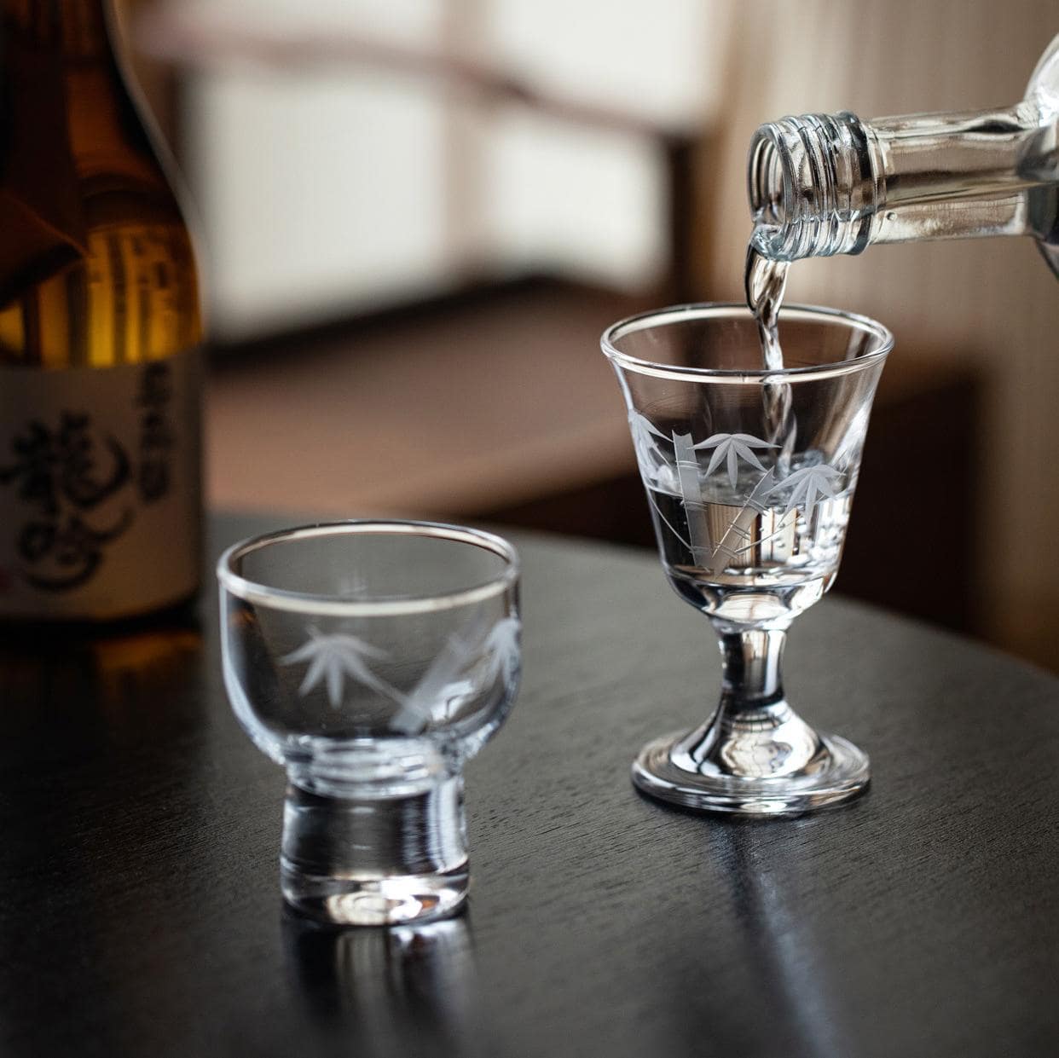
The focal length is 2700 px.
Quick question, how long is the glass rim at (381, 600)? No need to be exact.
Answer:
5cm
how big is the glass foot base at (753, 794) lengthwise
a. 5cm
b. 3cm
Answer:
a
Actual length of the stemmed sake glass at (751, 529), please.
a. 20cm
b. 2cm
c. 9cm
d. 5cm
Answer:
c
